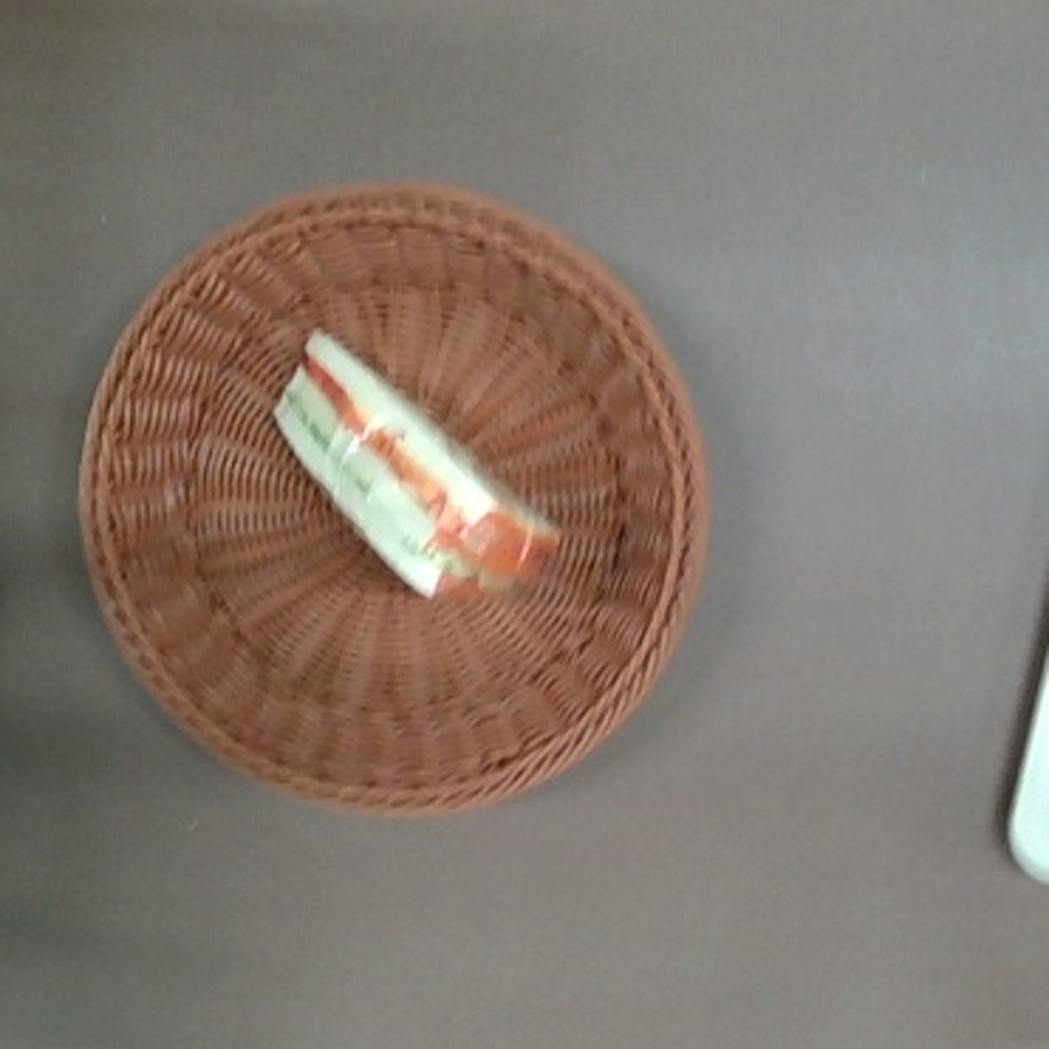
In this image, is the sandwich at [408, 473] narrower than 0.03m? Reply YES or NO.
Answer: NO.
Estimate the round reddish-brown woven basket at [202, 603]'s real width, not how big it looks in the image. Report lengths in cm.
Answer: Somewhere near 29.1cm.
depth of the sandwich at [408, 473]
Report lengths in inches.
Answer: The camera is 18.1in from the sandwich at [408, 473].
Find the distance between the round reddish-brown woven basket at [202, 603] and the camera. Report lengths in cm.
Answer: Around 55.8cm.
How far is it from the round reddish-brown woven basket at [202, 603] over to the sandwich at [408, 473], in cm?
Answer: Just about 16.2cm.
